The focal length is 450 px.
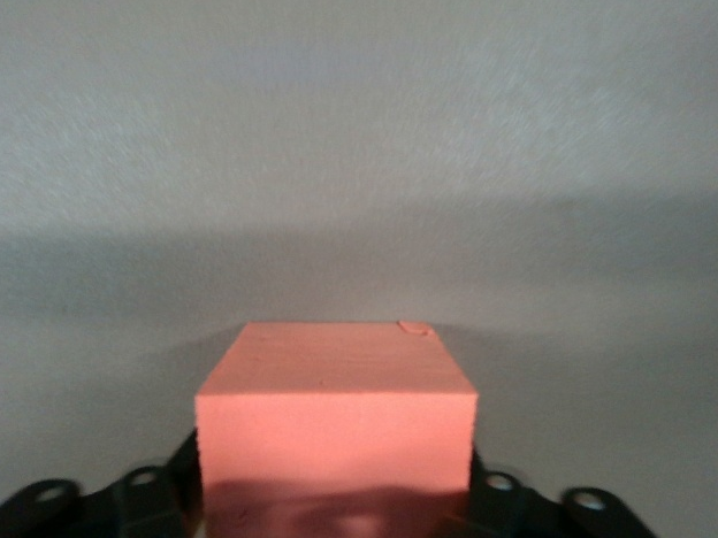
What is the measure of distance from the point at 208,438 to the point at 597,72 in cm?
15.4

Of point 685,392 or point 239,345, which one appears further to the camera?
point 685,392

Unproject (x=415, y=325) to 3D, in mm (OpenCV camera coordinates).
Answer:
(19, 19, 148)

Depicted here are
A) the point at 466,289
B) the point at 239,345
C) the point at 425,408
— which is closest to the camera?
the point at 425,408

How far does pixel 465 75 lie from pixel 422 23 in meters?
0.020

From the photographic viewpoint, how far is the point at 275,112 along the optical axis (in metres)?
0.141

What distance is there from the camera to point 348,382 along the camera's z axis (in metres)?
0.103

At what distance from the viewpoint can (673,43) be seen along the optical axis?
0.140 metres

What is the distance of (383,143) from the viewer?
0.470 ft

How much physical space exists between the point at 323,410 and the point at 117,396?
3.80 inches

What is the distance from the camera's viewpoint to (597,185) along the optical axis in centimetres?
14.6

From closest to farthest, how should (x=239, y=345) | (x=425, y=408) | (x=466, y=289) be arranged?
(x=425, y=408)
(x=239, y=345)
(x=466, y=289)

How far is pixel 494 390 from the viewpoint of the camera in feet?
0.516

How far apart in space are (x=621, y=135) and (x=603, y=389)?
0.289 feet

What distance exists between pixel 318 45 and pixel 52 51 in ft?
0.266

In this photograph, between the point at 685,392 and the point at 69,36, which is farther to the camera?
the point at 685,392

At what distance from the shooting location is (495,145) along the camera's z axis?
5.66 inches

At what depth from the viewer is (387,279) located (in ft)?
0.492

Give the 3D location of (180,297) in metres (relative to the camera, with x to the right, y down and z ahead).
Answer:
(-0.060, 0.010, 0.150)

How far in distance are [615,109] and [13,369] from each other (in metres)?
0.219

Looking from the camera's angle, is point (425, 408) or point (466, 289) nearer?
point (425, 408)

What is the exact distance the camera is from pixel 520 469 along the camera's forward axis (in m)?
0.162

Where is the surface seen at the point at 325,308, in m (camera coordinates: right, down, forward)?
(-0.011, 0.014, 0.151)
